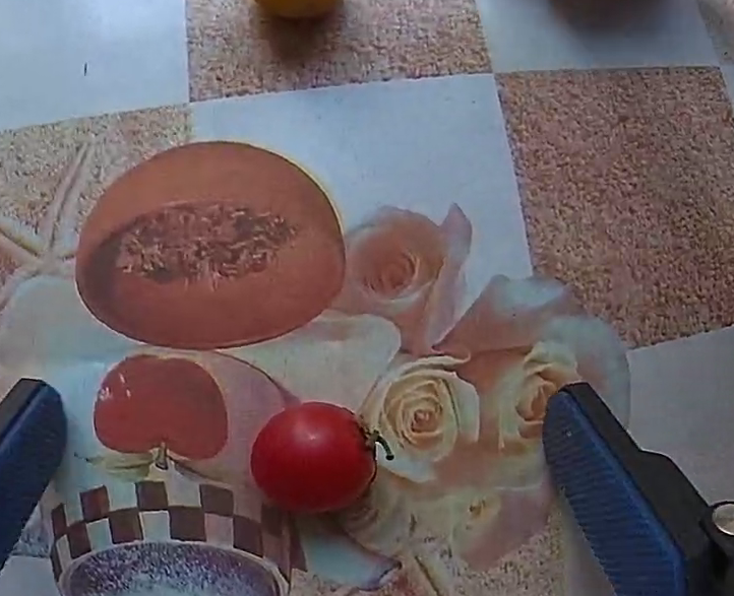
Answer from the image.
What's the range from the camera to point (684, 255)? About 131 millimeters from the camera.
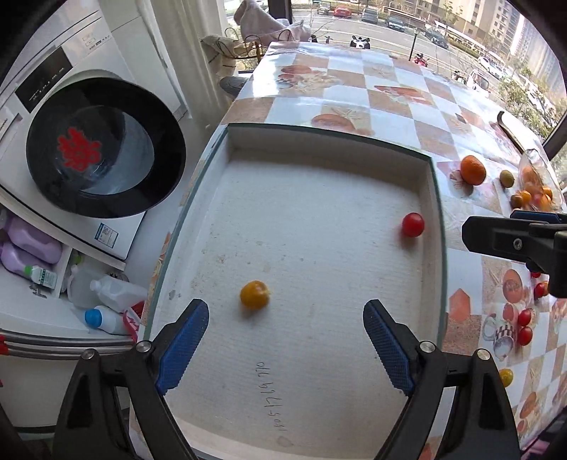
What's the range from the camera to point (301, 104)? About 254 millimeters from the camera.
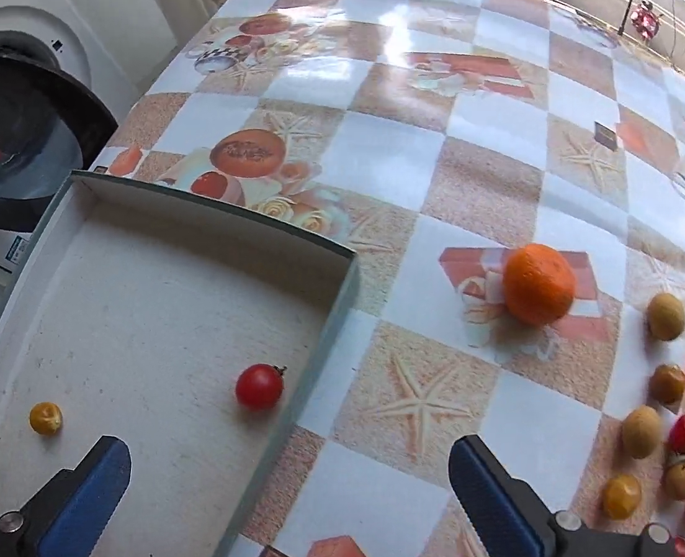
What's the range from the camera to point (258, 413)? About 173 millimeters from the camera.
